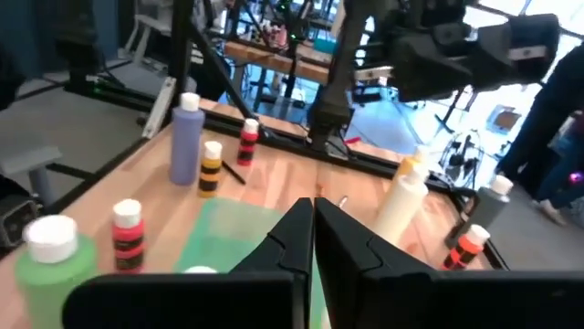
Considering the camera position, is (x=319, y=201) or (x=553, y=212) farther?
(x=553, y=212)

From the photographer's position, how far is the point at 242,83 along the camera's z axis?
180.6 cm

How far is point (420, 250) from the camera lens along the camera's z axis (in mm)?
546

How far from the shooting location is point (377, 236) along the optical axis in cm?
7.5

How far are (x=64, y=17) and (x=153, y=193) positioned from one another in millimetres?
462

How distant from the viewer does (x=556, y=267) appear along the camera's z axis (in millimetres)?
2117

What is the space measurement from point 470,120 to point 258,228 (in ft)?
17.15

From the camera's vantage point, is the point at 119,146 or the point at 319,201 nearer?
the point at 319,201

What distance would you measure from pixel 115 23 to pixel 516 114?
552.8 cm

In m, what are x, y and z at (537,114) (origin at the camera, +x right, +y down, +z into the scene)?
(2.495, -0.479, 2.969)

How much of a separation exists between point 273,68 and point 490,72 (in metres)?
1.52

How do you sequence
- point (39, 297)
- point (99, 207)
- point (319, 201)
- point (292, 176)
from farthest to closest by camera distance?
point (292, 176), point (99, 207), point (39, 297), point (319, 201)

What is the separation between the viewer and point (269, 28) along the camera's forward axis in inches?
80.06

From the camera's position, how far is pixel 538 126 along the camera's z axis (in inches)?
117.41

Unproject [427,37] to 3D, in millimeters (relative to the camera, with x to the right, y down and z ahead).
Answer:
(123, -112, 264)

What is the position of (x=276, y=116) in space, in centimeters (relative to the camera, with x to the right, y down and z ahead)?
(-13.3, -44.5, 290.8)

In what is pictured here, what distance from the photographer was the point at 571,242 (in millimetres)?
2478

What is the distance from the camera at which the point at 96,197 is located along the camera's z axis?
0.46m

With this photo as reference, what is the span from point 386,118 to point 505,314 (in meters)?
4.21

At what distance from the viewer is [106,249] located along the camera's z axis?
1.273 feet

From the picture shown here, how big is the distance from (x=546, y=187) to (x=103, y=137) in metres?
3.95

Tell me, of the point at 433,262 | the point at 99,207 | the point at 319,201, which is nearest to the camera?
the point at 319,201

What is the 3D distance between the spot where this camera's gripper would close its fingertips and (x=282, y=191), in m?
0.49

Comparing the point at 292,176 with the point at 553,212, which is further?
the point at 553,212

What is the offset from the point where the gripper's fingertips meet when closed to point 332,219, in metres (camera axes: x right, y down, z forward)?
(0.002, -0.002, -0.024)

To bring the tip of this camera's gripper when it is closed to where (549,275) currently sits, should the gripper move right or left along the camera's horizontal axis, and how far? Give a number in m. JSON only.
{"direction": "right", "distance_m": 0.021}

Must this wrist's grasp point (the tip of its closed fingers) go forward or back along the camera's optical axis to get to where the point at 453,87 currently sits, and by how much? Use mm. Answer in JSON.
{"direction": "forward", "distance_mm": 122}
